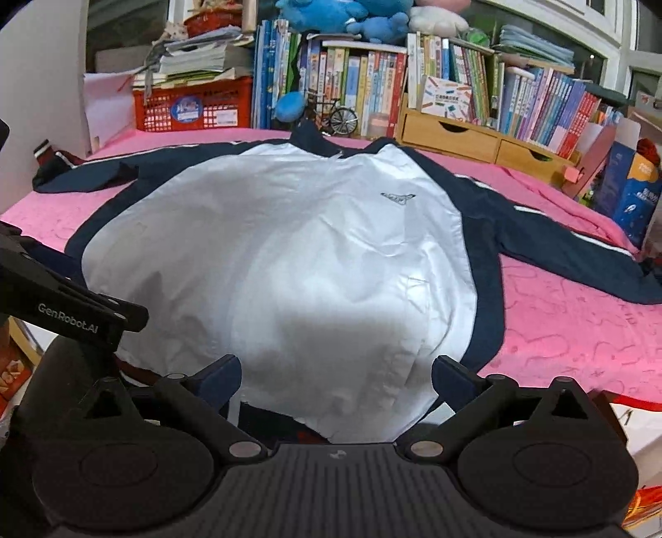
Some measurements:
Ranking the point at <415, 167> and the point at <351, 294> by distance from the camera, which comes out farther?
The point at <415, 167>
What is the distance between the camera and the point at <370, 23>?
~518 mm
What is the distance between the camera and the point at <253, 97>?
~614 mm
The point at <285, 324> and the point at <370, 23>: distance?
~705 mm
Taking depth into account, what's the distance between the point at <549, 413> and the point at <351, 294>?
~169 mm
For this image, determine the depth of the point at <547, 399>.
~68 mm
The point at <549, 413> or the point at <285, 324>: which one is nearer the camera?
The point at <549, 413>
